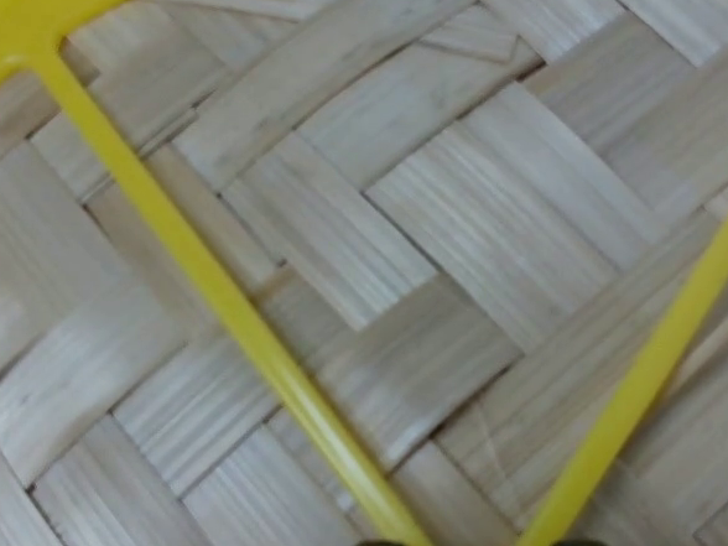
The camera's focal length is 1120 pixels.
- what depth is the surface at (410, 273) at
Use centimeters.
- Roughly 13.0 cm
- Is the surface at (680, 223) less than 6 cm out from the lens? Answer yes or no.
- No
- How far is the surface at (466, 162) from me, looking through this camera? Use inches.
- Roughly 5.3 in
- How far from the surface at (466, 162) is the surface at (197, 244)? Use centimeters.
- Roughly 3.3 cm
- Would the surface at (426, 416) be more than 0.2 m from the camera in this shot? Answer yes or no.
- No
